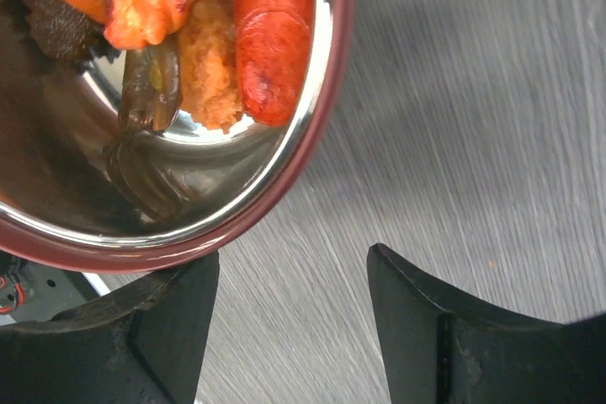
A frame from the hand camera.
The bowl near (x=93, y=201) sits 7.4 centimeters from the gripper's fingertips.
